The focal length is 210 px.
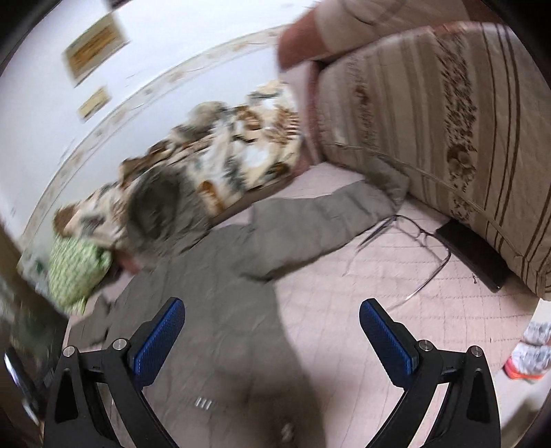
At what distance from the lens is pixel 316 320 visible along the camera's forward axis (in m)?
0.295

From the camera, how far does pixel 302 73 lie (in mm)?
543

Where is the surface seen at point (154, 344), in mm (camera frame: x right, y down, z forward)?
(-49, 44, 71)

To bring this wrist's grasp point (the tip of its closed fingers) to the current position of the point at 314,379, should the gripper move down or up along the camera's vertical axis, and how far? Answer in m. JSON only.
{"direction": "down", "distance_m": 0.146}

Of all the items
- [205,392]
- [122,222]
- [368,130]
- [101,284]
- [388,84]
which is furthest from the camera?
[101,284]

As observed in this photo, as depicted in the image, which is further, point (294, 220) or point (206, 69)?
point (206, 69)

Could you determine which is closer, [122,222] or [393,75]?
[393,75]

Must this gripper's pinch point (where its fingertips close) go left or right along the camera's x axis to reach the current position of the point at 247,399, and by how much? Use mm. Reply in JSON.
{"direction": "left", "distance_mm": 32}

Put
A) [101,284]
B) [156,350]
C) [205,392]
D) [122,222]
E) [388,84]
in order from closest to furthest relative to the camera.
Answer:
1. [156,350]
2. [205,392]
3. [388,84]
4. [122,222]
5. [101,284]

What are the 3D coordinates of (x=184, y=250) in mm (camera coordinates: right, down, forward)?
(-242, 32, 551)

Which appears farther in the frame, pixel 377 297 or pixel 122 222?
pixel 122 222

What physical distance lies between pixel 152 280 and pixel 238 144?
1.572ft

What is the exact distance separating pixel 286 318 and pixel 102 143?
3.397 ft

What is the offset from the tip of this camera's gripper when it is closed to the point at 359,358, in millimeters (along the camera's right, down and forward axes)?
(111, 116, 92)

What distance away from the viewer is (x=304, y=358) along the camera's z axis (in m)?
0.257

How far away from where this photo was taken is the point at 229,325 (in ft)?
1.022

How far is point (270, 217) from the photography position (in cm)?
40.8

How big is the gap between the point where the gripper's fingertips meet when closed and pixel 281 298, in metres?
0.235

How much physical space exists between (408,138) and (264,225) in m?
0.323

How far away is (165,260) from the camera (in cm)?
56.7

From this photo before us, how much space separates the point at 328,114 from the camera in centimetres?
53.4

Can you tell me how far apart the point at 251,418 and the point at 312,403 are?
0.078m

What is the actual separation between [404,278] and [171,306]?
312mm

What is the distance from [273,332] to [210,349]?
11.0cm

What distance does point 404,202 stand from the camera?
385 millimetres

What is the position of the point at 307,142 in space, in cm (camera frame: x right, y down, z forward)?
(11.9, -32.3, 65.1)

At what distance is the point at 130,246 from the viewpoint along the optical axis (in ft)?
1.751
